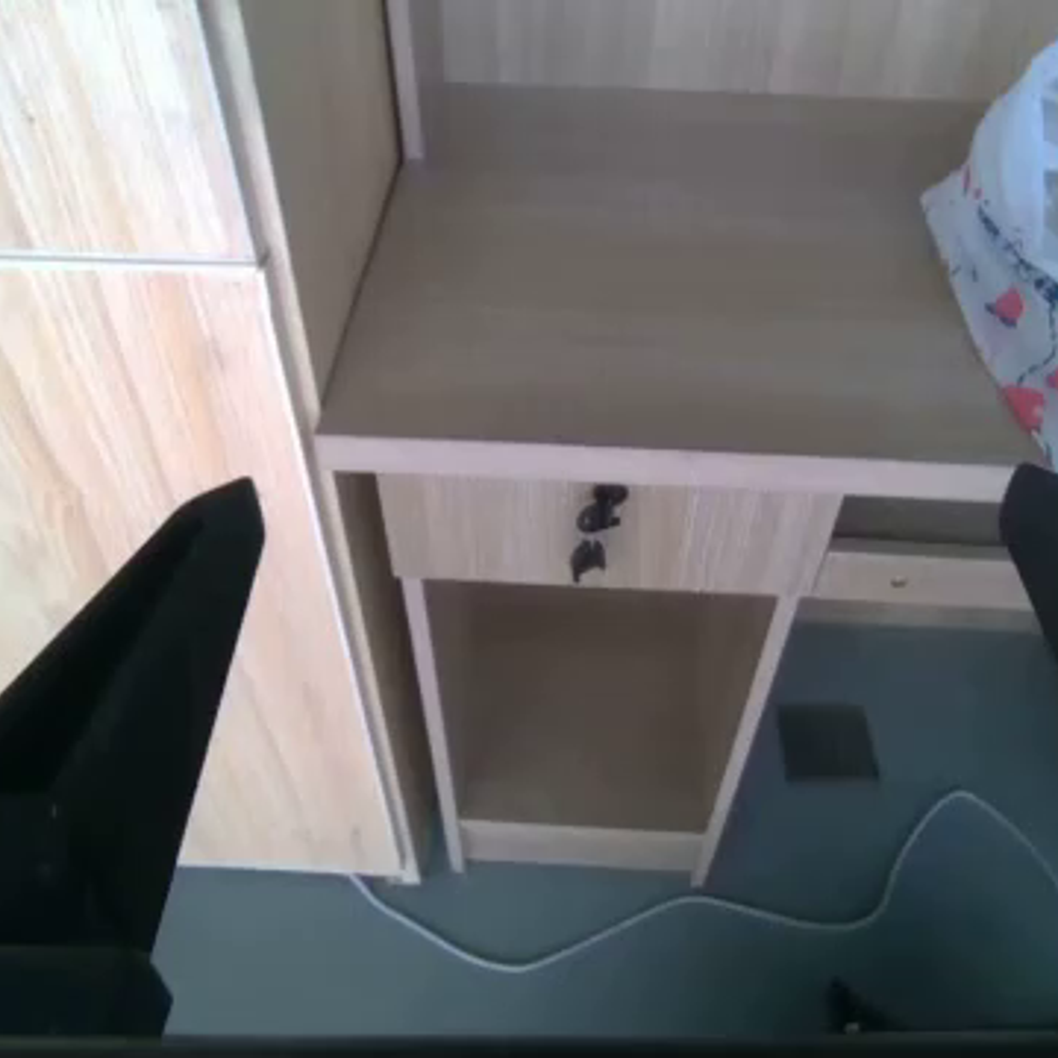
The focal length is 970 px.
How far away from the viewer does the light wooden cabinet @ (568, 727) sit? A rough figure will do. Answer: approximately 1.05 meters
